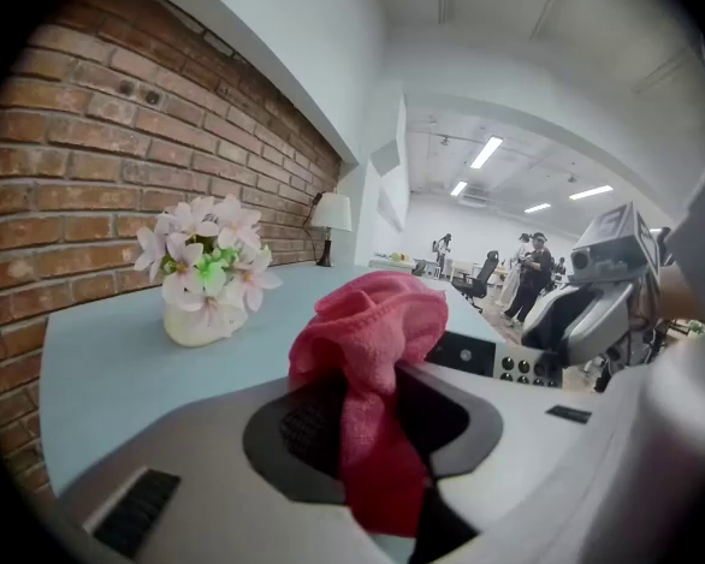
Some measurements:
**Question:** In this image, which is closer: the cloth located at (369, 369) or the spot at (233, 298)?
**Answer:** The cloth located at (369, 369)

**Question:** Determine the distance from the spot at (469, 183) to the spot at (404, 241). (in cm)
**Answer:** 219.0 centimetres

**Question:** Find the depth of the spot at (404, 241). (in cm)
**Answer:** 428.2 centimetres

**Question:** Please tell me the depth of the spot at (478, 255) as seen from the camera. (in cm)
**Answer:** 390.8 centimetres

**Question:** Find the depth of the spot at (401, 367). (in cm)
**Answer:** 9.3 centimetres

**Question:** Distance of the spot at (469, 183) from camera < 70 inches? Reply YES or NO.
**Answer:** NO

